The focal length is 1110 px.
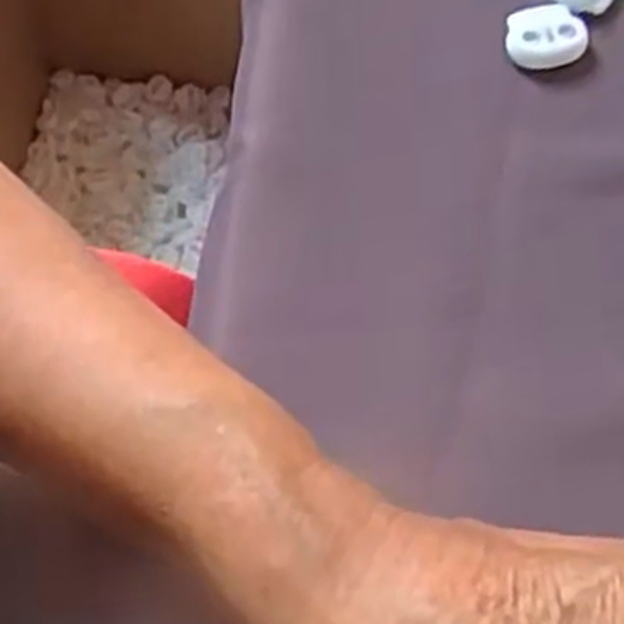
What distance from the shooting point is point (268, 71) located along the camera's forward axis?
324mm

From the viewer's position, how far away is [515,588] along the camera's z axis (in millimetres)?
186

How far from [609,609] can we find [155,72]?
0.768 m

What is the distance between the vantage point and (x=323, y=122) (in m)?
0.316

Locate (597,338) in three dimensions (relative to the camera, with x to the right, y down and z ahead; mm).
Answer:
(72, 7, 287)

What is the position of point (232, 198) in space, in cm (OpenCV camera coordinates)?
(-2.2, -3.1, 30.6)

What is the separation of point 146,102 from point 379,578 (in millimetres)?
756

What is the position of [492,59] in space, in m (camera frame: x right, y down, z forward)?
(0.051, -0.071, 0.323)

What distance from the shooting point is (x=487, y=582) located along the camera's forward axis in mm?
187

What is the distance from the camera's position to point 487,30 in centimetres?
32.5

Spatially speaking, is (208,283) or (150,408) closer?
(150,408)

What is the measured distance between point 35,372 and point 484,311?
0.406ft

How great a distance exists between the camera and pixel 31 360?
223 mm

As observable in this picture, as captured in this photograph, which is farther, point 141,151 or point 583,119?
point 141,151

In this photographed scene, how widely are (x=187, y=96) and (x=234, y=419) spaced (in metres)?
0.726

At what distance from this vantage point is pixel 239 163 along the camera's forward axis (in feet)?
1.017

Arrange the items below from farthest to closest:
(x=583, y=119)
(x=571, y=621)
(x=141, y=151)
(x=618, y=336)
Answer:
(x=141, y=151), (x=583, y=119), (x=618, y=336), (x=571, y=621)

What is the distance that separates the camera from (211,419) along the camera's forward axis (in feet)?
0.681

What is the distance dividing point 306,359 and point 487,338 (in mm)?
47

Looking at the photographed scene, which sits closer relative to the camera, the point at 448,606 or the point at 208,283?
the point at 448,606

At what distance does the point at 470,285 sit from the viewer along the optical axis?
0.969 ft

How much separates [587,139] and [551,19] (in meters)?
0.036

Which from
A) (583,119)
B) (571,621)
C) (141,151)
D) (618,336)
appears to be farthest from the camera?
(141,151)
